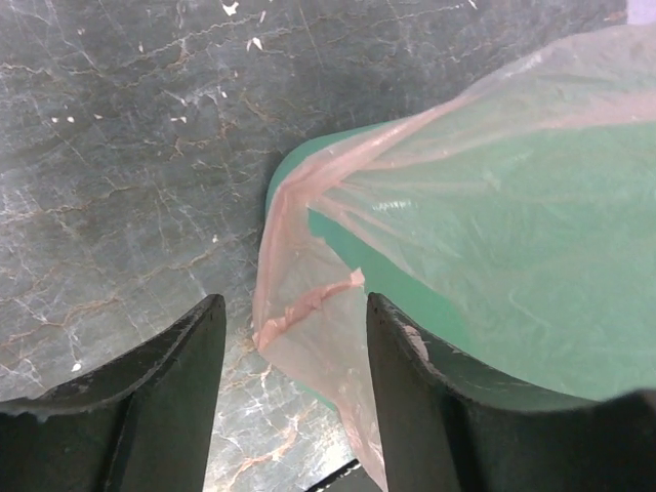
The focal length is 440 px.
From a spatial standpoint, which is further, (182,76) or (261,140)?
(261,140)

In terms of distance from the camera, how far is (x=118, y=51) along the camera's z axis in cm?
22.9

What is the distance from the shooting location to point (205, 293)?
275 mm

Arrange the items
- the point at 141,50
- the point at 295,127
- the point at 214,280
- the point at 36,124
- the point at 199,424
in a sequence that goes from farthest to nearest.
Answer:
the point at 295,127, the point at 214,280, the point at 141,50, the point at 36,124, the point at 199,424

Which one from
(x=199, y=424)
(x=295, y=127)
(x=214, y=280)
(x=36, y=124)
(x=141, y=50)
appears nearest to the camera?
(x=199, y=424)

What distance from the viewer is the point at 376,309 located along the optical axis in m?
0.13

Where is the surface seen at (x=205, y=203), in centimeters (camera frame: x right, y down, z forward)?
(-7.6, -2.6, 26.9)

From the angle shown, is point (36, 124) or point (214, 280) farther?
point (214, 280)

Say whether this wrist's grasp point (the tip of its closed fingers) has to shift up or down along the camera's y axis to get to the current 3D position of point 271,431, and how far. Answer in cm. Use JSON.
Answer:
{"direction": "down", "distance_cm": 11.5}

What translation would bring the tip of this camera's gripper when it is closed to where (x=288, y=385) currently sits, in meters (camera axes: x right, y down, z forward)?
(-0.018, 0.084, 0.176)

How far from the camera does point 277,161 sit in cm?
29.9

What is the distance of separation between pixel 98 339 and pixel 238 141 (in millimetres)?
143

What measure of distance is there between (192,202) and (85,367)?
11.0cm

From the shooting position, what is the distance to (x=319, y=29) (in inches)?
12.11

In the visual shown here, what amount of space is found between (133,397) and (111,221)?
194 millimetres

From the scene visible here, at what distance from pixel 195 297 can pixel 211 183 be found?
0.234ft

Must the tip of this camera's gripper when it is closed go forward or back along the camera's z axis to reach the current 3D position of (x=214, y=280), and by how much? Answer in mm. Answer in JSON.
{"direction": "forward", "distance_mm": 130}

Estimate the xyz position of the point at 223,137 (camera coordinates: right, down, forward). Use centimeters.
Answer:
(-6.5, -6.7, 27.2)

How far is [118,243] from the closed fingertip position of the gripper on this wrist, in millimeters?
141

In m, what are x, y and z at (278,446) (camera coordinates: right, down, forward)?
(-0.037, 0.148, 0.325)

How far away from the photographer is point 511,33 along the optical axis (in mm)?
453

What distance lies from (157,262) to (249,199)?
0.07 m

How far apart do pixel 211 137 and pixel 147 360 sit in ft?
0.67

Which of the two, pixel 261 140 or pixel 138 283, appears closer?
pixel 138 283

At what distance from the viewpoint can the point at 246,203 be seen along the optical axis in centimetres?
28.7

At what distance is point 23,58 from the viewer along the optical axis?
0.20 metres

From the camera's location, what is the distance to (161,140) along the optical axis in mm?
248
